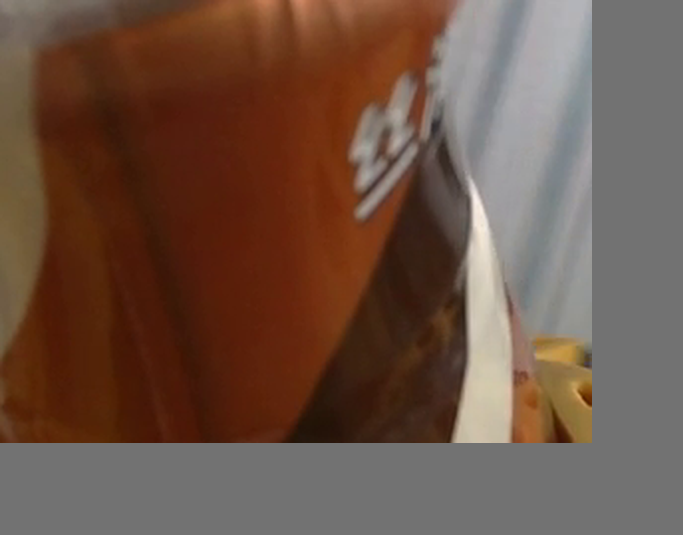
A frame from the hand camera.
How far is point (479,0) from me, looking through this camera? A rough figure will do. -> approx. 0.65 m
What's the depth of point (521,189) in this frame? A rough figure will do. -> approx. 0.68 m
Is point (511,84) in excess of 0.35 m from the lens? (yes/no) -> yes
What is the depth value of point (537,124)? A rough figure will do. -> approx. 0.66 m
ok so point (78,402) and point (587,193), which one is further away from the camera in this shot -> point (587,193)
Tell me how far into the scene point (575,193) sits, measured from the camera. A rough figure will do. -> approx. 0.67 m
